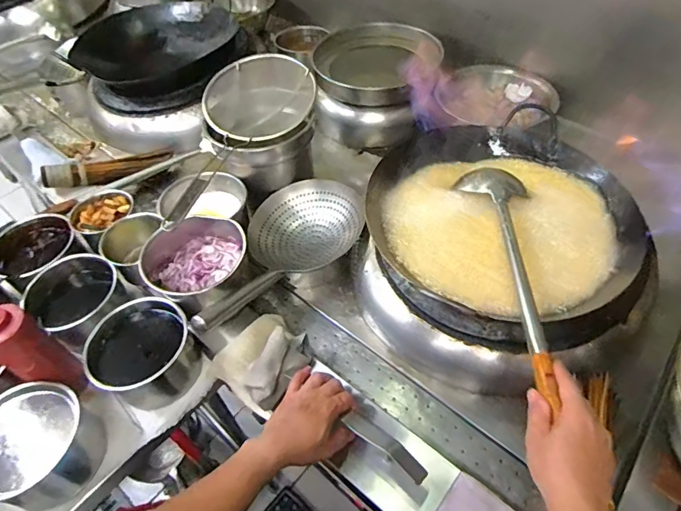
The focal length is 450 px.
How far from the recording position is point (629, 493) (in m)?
0.61

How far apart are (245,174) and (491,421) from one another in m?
0.66

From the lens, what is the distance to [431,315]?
733 mm

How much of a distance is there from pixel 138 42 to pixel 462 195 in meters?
1.10

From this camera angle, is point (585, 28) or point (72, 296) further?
point (585, 28)

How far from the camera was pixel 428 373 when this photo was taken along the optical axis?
82.8 centimetres

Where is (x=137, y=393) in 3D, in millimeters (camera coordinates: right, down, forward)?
(-333, 226, 756)

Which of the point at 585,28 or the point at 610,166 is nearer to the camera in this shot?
the point at 610,166

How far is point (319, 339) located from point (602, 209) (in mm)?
552

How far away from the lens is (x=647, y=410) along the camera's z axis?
0.69 m

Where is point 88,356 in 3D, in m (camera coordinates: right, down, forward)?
(-0.407, 0.162, 0.741)

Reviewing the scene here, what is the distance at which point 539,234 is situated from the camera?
2.390ft

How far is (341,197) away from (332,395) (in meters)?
0.43

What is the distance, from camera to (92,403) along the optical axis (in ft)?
2.48

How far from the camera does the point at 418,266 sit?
27.96 inches

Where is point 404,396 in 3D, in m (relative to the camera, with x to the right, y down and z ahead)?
(0.106, 0.231, 0.748)

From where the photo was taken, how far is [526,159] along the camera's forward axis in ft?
2.88

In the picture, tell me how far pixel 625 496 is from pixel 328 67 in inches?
43.15

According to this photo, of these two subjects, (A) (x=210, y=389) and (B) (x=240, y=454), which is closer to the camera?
(B) (x=240, y=454)

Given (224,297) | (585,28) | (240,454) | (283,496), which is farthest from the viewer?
(283,496)

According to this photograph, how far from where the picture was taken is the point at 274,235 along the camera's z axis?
3.105 ft

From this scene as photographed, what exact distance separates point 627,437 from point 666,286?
13.26 inches

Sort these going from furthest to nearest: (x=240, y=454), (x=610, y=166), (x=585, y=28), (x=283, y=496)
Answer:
(x=283, y=496)
(x=585, y=28)
(x=610, y=166)
(x=240, y=454)
